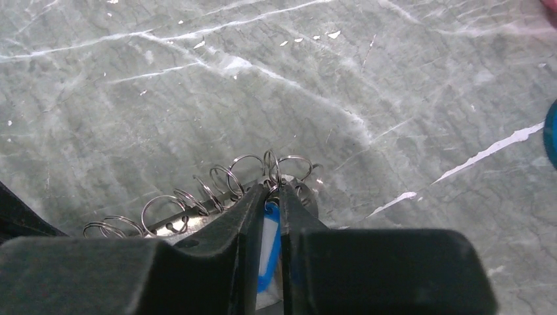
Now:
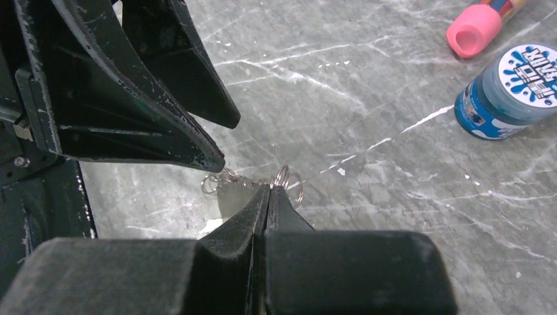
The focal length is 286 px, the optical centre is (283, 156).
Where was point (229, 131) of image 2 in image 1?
[116, 175]
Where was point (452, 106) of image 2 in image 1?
[538, 127]
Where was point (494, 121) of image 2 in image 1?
out of view
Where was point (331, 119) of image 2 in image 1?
[302, 152]
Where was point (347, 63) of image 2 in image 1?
[335, 36]
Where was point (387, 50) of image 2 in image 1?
[413, 8]
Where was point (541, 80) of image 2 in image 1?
out of view
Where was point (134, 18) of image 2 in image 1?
moved
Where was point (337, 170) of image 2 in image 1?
hidden
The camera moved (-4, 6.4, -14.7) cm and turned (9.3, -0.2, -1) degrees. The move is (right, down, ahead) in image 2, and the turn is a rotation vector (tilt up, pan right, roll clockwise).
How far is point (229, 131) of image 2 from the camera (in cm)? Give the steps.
Same point in image 1: (116, 175)
Lens distortion: small
Without the rotation = (116, 175) rotated by (-9.3, 0.2, 1) degrees = (113, 219)
Parallax in x = 113 - 229 = -116 px
Pixels from centre = 113 - 283 = -170 px
Depth = (focal length * move right - pixels from centre * move ahead) / parallax = (286 * (-4) - (-170) * (-14.7)) / (-116) = (-1144 - 2499) / (-116) = -3643 / (-116) = 31.4 cm
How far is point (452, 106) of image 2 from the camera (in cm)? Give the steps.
Same point in image 1: (538, 127)
Lens distortion: small
Without the rotation = (538, 127) rotated by (-9.3, 0.2, 1) degrees = (539, 178)
Parallax in x = 539 - 452 = 87 px
Pixels from centre = 539 - 283 = 256 px
Depth = (focal length * move right - pixels from centre * move ahead) / parallax = (286 * (-4) - 256 * (-14.7)) / 87 = (-1144 - (-3763.2)) / 87 = 2619.2 / 87 = 30.1 cm
